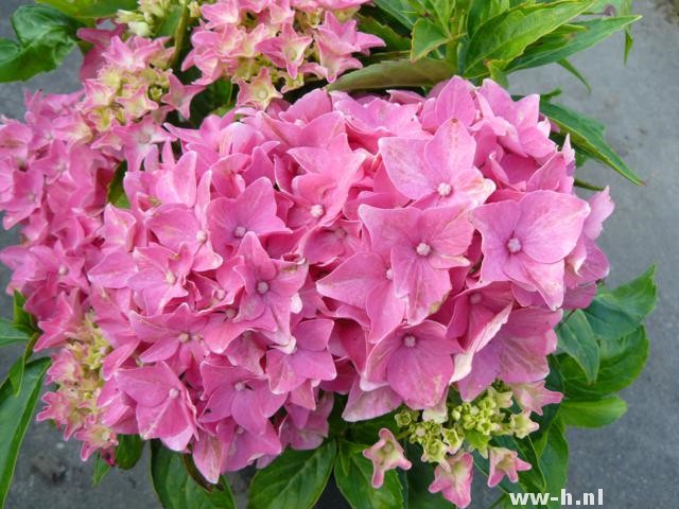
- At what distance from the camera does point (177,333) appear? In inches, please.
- around 17.3 in
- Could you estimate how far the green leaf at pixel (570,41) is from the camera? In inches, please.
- around 20.9 in
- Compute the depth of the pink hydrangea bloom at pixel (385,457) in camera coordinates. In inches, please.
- around 18.4 in
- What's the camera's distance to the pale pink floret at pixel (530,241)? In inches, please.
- around 16.3 in
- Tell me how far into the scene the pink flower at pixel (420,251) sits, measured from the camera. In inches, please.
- around 16.2 in
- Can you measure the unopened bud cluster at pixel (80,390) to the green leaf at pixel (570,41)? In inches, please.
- around 11.2 in
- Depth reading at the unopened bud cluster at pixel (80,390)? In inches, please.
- around 20.2 in
